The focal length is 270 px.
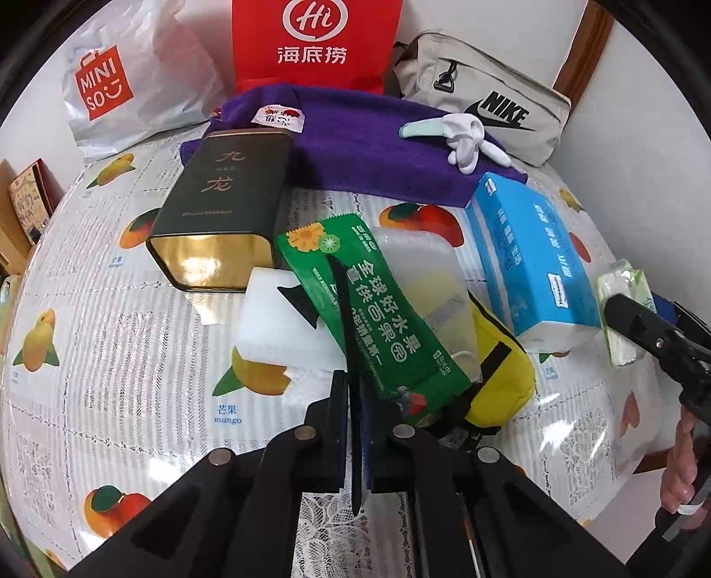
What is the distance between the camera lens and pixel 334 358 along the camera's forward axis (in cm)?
13.7

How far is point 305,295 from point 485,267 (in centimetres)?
16.2

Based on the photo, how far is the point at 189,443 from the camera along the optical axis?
126 millimetres

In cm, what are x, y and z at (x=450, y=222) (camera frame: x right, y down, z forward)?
(9.6, -8.4, 24.3)

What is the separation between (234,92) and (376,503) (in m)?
0.51

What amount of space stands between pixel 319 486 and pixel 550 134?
0.58 metres

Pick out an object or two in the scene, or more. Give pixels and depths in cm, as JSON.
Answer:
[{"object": "green snack packet", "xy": [378, 320], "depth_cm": 14.0}, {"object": "black strap", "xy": [345, 320], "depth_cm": 12.2}]

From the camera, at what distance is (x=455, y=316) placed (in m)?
0.16

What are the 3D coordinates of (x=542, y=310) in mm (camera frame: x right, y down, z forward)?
(122, 1, 143)

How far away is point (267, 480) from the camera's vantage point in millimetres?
52

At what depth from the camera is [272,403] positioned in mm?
147

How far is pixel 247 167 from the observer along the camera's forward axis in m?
0.15

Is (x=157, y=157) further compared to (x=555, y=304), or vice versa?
(x=157, y=157)

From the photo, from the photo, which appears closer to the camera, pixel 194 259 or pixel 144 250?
pixel 194 259

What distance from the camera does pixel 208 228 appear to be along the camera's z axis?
124mm

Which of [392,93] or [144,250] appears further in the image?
[392,93]

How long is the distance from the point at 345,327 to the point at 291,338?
0.03 metres

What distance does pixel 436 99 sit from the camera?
1.033 feet
